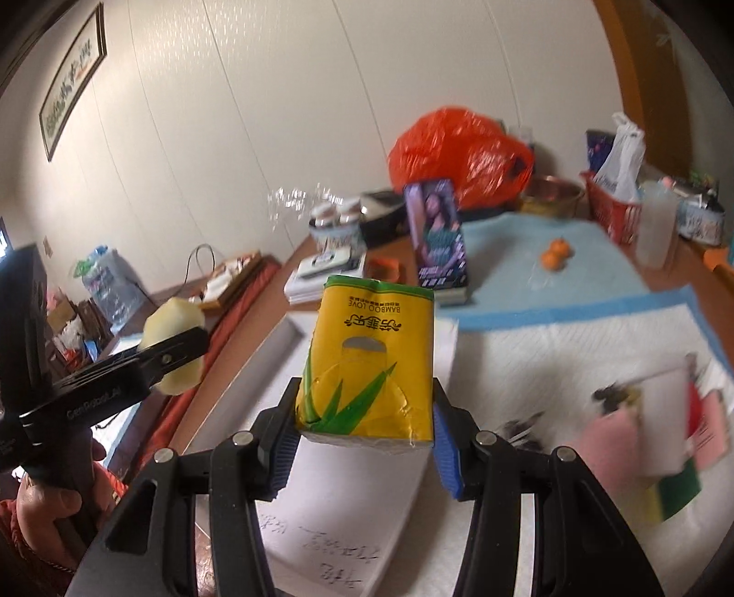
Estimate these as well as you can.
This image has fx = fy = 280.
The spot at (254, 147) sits 28.8 inches from the camera.
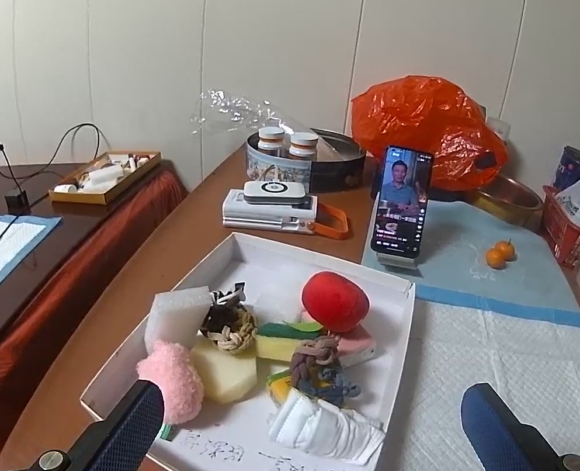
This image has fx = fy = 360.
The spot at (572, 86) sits 26.6 inches from the camera.
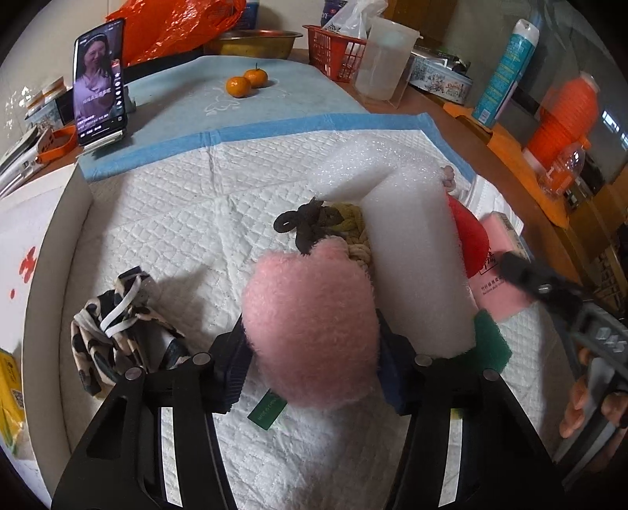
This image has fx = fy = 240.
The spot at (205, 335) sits 4.5 inches from the camera.
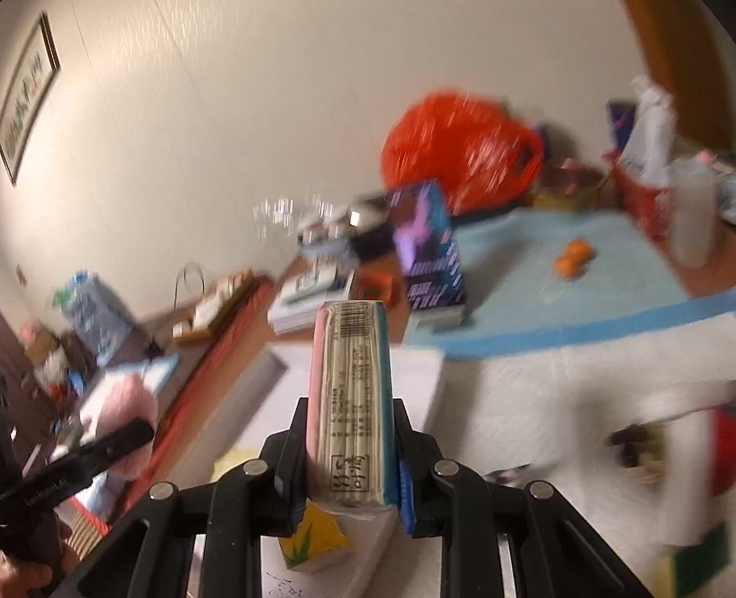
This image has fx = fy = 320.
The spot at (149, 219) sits 38.1 inches from the camera.
